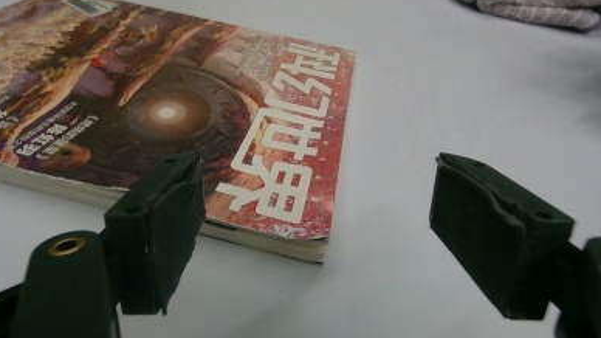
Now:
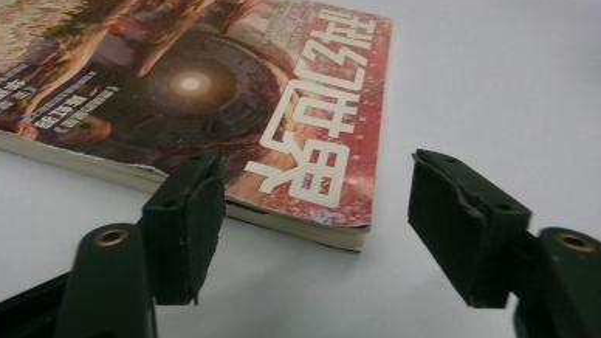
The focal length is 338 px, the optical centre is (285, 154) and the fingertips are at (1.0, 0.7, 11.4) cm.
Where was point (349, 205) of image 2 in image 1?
[310, 220]
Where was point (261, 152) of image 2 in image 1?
[231, 174]
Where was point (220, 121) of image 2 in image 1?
[194, 147]
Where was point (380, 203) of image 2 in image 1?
[339, 218]
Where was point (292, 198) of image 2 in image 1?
[258, 215]
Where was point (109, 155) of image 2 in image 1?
[88, 179]
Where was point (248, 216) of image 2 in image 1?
[217, 232]
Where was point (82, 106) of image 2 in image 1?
[63, 134]
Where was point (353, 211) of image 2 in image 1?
[314, 226]
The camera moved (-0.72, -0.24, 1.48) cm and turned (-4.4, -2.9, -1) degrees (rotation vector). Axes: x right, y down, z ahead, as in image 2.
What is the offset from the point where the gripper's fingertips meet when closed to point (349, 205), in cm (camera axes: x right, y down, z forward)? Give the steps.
Same point in image 1: (310, 220)
Lens distortion: small
Without the rotation = (310, 220) rotated by (4.4, 2.9, 1) degrees = (326, 194)
Shift in x = 326 − 349 = -23 px
Pixels from centre = 326 − 285 = 41 px
Depth = (focal length × move right − pixels from centre × move ahead) ÷ shift = (338 × (-0.72) − 41 × 1.48) ÷ (-23) = (-243.36 − 60.68) ÷ (-23) = -304.04 ÷ (-23) = 13.2 cm
Right of the camera = (x − centre x) × depth ÷ focal length = (349 − 285) × 13.2 ÷ 338 = 2.5 cm
Down from the camera = (y − centre y) × depth ÷ focal length = (205 − 154) × 13.2 ÷ 338 = 2.0 cm
From the fingertips = (right, down, depth) − fingertips = (2.5, 2.0, 13.2) − (1.0, 0.7, 11.4) = (1.5, 1.3, 1.8) cm
Is that point where the fingertips would close? maybe
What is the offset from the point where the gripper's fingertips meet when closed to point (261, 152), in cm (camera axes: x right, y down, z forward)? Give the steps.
Same point in image 1: (231, 174)
Lens distortion: small
Without the rotation = (231, 174) rotated by (4.4, 2.9, 1) degrees = (248, 147)
Shift in x = 248 − 261 = -13 px
Pixels from centre = 248 − 285 = -37 px
Depth = (focal length × move right − pixels from centre × move ahead) ÷ shift = (338 × (-0.72) − (-37) × 1.48) ÷ (-13) = (-243.36 − (-54.76)) ÷ (-13) = -188.6 ÷ (-13) = 14.5 cm
Right of the camera = (x − centre x) × depth ÷ focal length = (261 − 285) × 14.5 ÷ 338 = -1.0 cm
Down from the camera = (y − centre y) × depth ÷ focal length = (152 − 154) × 14.5 ÷ 338 = -0.1 cm
From the fingertips = (right, down, depth) − fingertips = (-1.0, -0.1, 14.5) − (1.0, 0.7, 11.4) = (-2.0, -0.8, 3.1) cm
Is that point where the fingertips would close? no
